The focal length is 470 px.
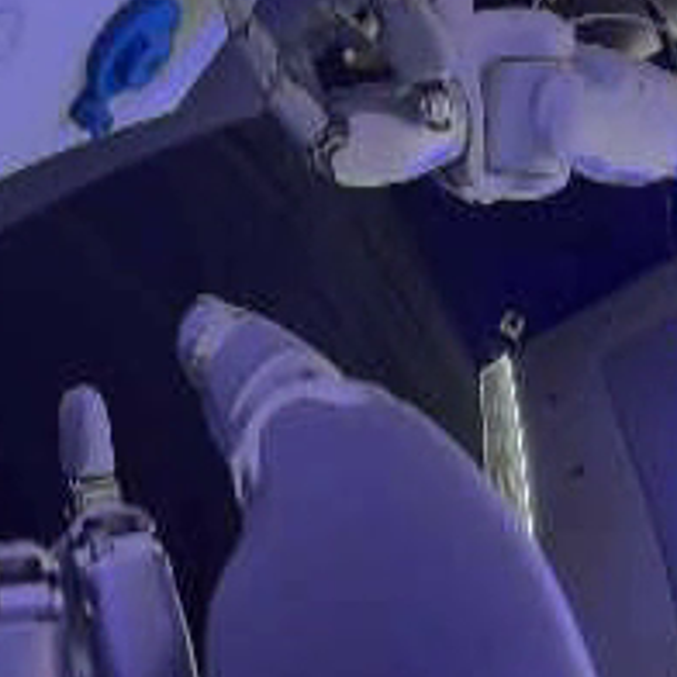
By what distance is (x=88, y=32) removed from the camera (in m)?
0.200

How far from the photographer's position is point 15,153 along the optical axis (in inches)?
8.56

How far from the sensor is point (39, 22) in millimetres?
162

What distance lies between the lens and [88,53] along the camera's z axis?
0.213 meters
